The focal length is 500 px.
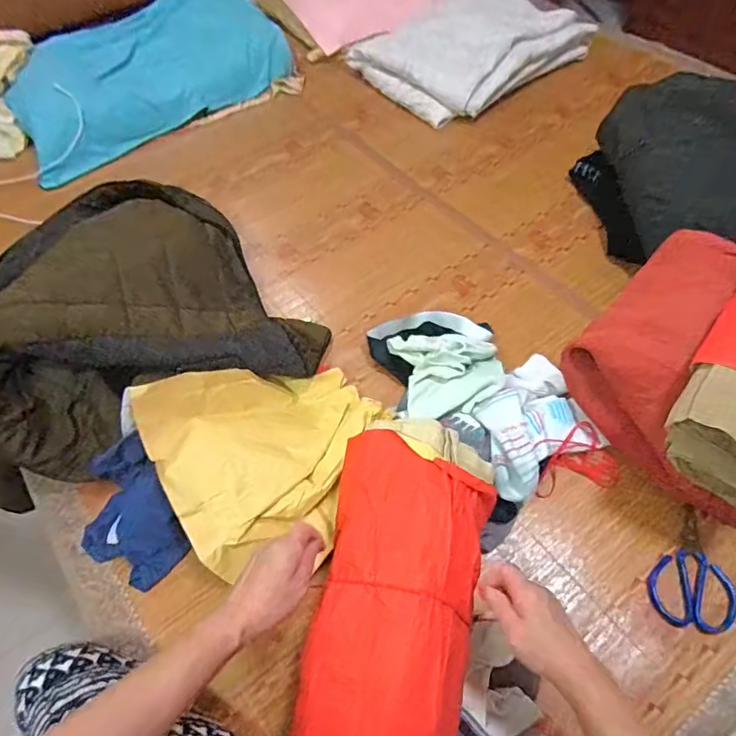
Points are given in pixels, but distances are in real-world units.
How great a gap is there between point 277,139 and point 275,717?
3.832 ft

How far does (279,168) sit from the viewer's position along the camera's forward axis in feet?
3.853

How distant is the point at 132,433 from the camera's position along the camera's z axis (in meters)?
0.674

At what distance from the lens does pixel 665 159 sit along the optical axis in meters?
0.819

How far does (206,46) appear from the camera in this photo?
1.330 metres

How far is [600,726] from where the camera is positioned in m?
0.367

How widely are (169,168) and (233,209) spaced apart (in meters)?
0.201

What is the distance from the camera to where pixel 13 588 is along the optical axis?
1.036m

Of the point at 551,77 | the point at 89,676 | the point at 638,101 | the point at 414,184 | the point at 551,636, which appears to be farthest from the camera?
the point at 551,77

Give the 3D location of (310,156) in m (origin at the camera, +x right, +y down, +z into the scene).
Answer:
(-0.127, -0.473, 1.195)

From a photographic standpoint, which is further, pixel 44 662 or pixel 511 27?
pixel 511 27

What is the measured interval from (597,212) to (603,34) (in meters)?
0.606

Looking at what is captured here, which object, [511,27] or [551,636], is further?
[511,27]

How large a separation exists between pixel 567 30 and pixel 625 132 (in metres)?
0.528

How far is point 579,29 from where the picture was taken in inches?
51.32

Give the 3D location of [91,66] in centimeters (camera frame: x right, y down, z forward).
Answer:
(-61.7, -66.9, 123.5)

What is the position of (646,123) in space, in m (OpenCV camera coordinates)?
(0.490, -0.422, 0.886)

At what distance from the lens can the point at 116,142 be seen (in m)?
1.222

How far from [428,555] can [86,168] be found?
116.8cm

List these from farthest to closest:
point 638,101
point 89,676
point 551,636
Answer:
1. point 638,101
2. point 89,676
3. point 551,636

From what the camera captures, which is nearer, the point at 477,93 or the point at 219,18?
the point at 477,93

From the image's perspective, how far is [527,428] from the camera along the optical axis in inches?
25.71

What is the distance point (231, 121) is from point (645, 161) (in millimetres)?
952
